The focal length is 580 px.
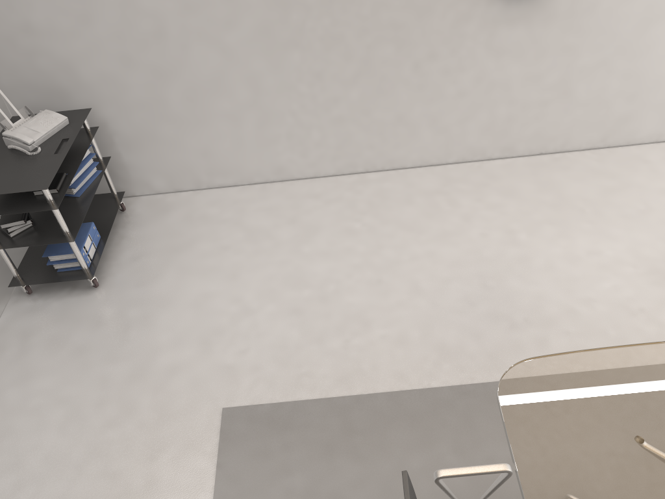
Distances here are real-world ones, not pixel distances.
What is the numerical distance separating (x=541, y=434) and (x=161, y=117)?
3.40 meters

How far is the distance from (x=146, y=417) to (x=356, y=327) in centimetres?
128

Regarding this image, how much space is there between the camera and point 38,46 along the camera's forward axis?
12.7ft

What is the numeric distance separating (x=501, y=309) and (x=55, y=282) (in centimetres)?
286

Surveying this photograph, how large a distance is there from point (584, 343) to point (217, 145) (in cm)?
291

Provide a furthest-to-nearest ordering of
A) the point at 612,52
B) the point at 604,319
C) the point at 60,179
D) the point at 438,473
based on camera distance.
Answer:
1. the point at 612,52
2. the point at 60,179
3. the point at 604,319
4. the point at 438,473

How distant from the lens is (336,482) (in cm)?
274

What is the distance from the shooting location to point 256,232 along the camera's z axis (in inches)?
166

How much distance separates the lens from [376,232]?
161 inches

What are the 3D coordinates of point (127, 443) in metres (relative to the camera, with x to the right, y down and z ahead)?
(-1.07, 1.01, 3.00)

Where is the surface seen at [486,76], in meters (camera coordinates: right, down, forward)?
(1.12, -1.25, 4.18)

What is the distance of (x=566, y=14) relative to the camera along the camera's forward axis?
3.91 metres

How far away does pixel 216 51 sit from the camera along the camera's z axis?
395cm

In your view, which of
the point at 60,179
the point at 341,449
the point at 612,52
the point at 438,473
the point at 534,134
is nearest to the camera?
the point at 438,473

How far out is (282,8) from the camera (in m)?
3.78

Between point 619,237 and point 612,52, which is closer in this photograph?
point 619,237

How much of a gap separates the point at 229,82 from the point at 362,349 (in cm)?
213

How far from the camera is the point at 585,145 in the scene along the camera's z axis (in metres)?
4.62

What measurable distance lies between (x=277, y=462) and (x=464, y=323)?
1.35m

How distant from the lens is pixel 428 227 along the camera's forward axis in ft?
13.4

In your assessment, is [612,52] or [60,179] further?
[612,52]

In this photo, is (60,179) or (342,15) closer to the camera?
(60,179)

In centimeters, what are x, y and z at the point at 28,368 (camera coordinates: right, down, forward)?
(-182, 71, 344)
